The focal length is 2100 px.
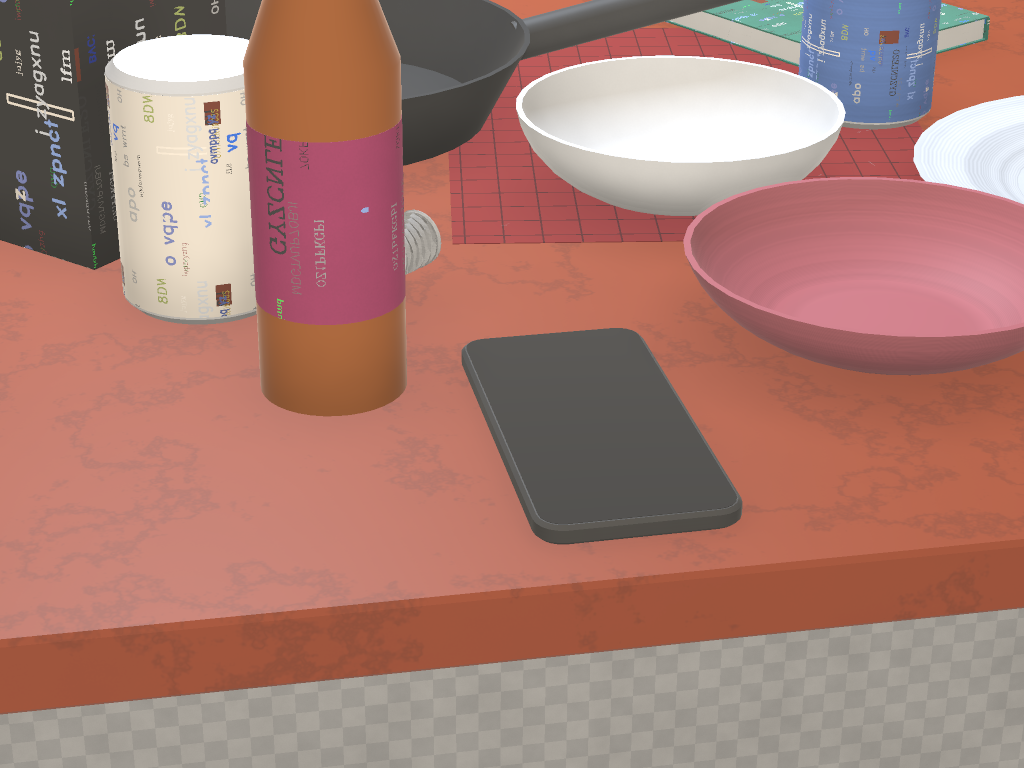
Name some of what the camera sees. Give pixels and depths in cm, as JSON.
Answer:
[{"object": "can", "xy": [182, 178], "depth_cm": 87.8}, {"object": "phone", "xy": [597, 437], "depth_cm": 80.2}]

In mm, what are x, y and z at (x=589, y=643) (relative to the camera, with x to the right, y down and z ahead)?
(27, 91, 733)

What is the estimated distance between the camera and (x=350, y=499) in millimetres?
774

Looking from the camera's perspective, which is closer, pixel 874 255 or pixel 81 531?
pixel 81 531

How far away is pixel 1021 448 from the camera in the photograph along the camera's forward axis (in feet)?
2.666

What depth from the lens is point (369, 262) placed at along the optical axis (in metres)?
0.811

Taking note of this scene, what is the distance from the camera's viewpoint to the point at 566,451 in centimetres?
79.1

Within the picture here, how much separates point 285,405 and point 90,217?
0.174m

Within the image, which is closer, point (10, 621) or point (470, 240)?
point (10, 621)

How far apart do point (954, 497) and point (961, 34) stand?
1.867 feet

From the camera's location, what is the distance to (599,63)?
110.0cm

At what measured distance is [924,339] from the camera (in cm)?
81.3

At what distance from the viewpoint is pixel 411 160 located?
1088 mm

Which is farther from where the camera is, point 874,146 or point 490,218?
point 874,146

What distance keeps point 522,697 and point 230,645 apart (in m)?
1.253

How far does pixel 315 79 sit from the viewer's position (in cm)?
77.3

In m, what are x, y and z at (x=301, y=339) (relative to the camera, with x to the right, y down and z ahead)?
(-0.082, -0.017, 0.821)

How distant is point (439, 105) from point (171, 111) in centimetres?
22.6
